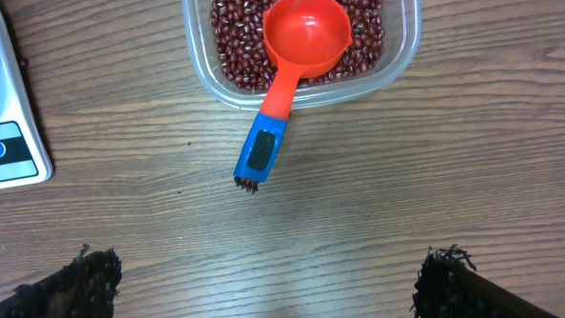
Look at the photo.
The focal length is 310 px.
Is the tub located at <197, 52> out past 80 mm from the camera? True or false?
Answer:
true
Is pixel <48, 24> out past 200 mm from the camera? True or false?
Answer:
true
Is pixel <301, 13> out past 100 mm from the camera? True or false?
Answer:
true
